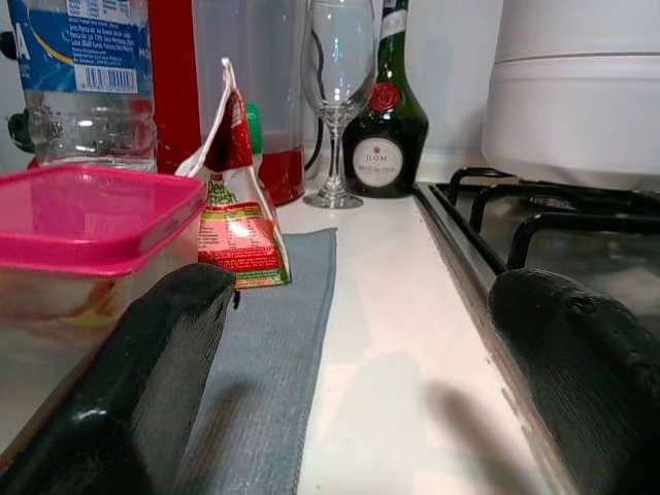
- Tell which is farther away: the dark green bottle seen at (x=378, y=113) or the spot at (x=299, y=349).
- The dark green bottle seen at (x=378, y=113)
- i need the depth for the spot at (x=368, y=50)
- About 40.5 cm
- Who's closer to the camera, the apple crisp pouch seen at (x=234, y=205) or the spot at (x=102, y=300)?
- The spot at (x=102, y=300)
